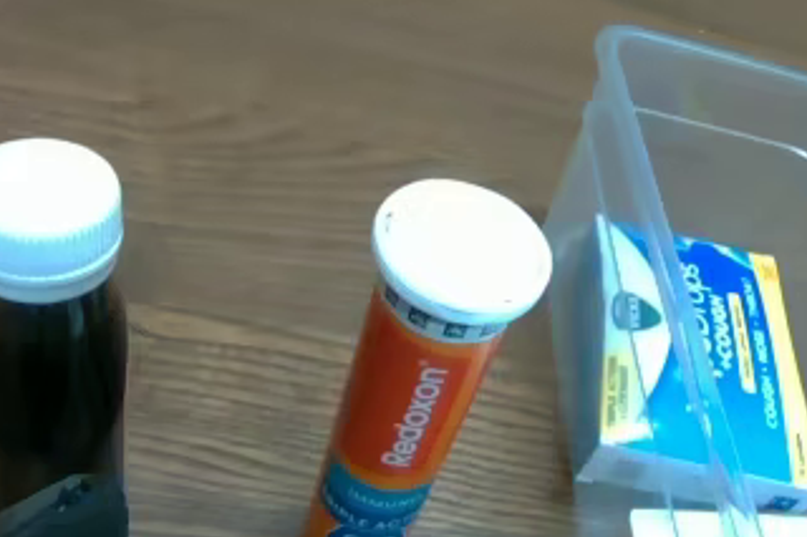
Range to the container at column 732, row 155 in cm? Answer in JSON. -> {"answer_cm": 36.7}
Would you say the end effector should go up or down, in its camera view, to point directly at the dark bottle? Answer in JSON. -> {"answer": "up"}
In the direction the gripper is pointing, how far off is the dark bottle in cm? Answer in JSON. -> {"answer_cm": 7.5}
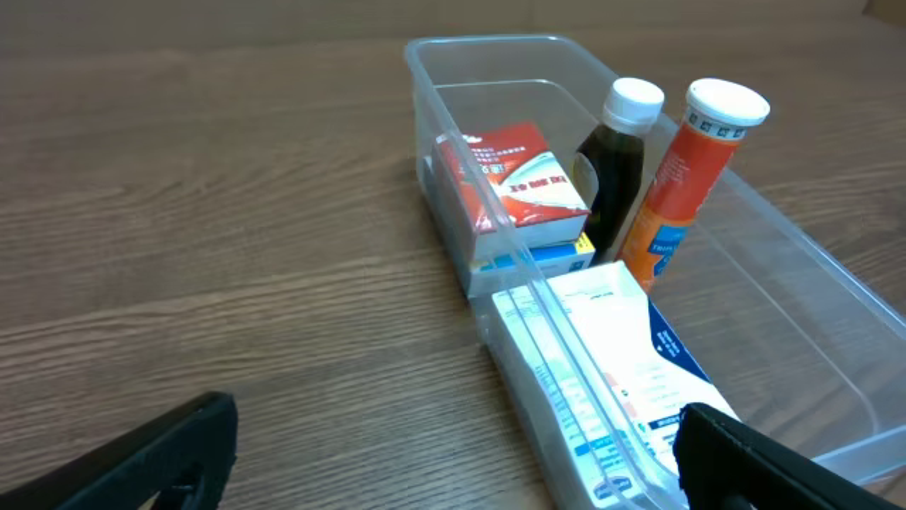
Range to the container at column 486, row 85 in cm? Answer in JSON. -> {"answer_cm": 34.4}
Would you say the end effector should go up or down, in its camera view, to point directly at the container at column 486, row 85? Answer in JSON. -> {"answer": "up"}
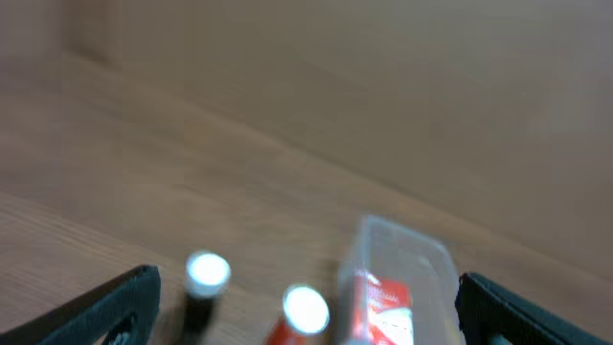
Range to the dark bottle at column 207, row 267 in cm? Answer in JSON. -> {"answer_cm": 26.5}
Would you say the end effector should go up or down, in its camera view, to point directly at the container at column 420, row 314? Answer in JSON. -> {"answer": "down"}
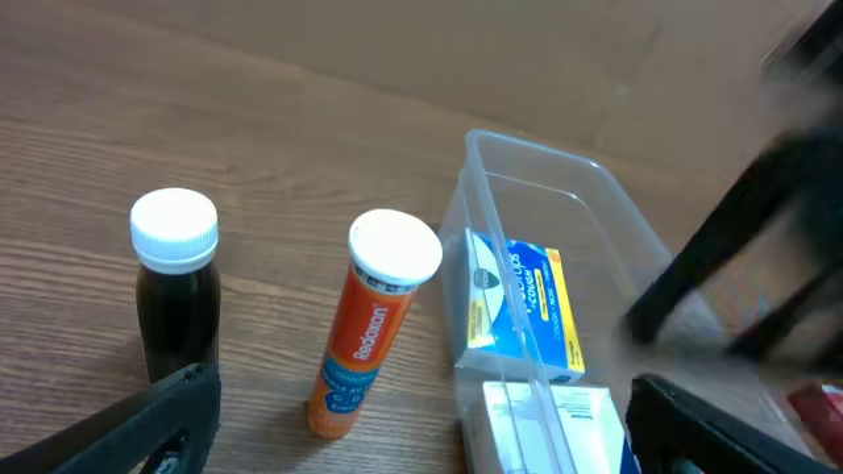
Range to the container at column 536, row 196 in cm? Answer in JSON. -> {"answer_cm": 36.7}
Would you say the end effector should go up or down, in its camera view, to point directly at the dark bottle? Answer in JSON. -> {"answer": "up"}
